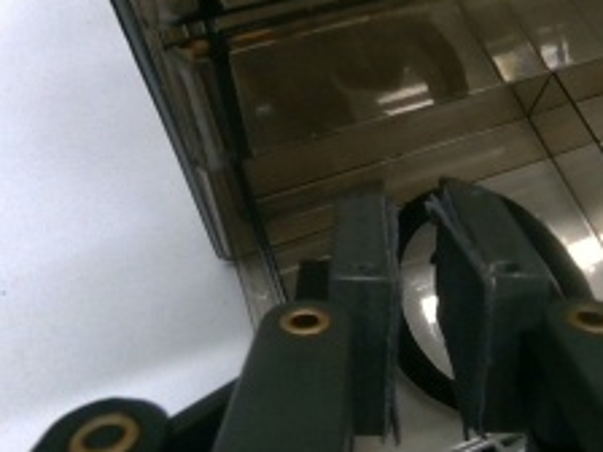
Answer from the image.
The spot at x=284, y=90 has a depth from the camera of 8.4 centimeters.
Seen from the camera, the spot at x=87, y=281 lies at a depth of 13.0 centimeters.
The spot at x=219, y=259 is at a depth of 13.1 centimeters.
